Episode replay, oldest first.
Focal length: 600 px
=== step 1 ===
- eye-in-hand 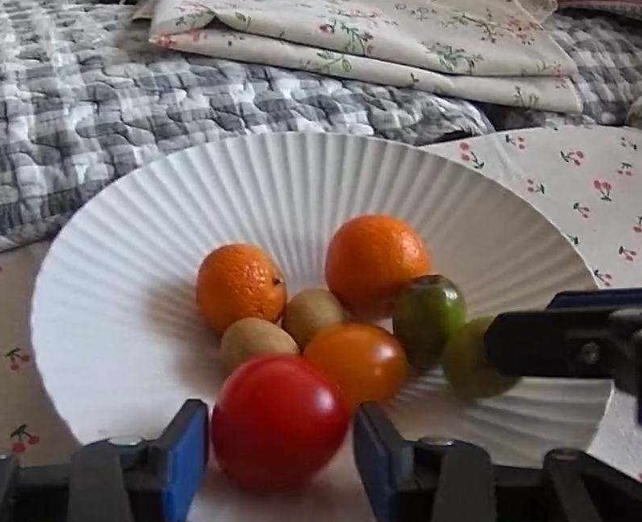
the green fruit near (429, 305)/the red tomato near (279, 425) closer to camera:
The red tomato
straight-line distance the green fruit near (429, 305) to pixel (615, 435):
10 cm
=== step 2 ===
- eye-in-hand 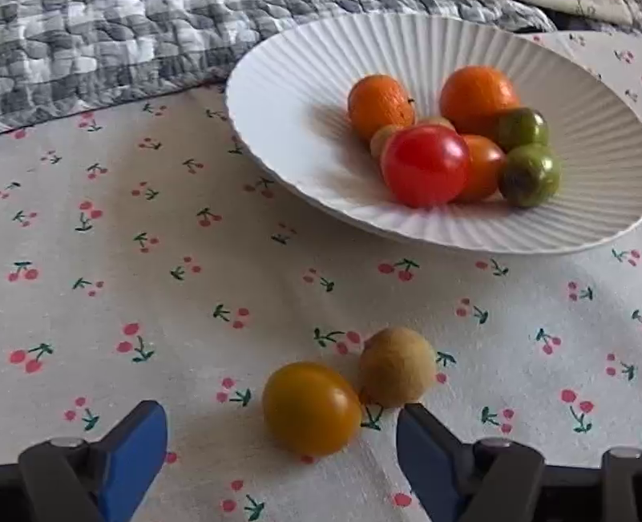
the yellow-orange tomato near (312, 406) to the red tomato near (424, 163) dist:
11 cm
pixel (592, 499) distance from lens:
8 cm
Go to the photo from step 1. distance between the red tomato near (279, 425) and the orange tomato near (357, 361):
7 cm
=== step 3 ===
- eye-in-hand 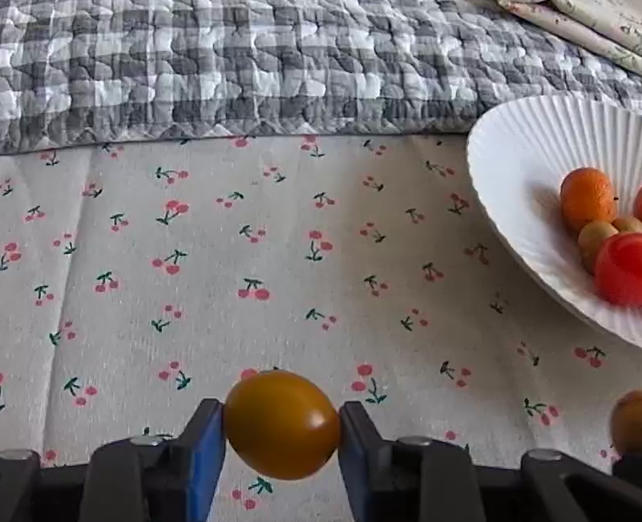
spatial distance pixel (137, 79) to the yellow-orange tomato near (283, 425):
26 cm
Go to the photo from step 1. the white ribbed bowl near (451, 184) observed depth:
28 cm
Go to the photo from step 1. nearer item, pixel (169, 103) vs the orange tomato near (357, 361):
The orange tomato near (357, 361)
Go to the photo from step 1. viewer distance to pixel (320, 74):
36 cm
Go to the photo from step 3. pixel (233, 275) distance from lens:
28 cm
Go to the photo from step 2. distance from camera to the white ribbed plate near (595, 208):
25 cm
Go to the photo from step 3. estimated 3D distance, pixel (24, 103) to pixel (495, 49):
31 cm
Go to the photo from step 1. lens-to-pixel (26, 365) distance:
22 cm
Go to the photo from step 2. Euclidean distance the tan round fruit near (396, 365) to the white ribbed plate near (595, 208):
12 cm
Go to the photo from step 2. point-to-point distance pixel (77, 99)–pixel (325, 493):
26 cm
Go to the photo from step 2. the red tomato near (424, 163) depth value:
24 cm
